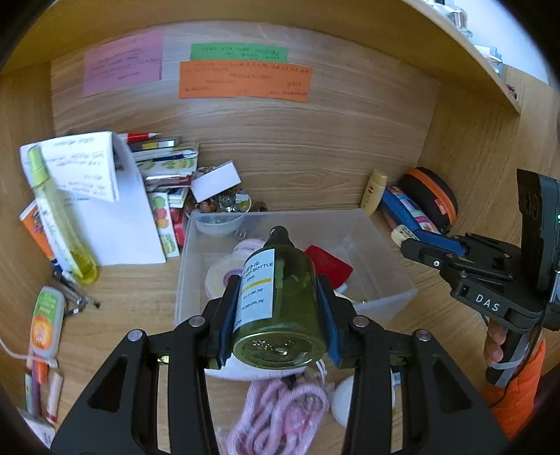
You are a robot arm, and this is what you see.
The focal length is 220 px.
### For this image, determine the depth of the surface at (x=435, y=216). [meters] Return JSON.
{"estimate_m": 0.344}

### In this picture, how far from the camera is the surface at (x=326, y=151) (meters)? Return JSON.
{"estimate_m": 0.381}

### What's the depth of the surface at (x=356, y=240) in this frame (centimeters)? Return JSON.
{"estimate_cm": 33.5}

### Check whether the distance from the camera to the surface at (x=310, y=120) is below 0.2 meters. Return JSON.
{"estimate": false}

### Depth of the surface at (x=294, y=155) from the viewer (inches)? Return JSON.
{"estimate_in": 14.6}

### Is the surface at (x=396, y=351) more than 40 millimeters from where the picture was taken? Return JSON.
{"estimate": true}

